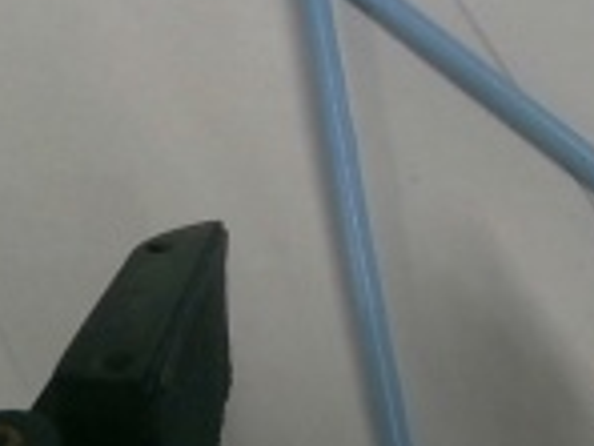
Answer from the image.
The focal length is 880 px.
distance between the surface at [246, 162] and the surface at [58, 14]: 43 mm.
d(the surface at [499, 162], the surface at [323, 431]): 51 mm.
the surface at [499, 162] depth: 138 mm.
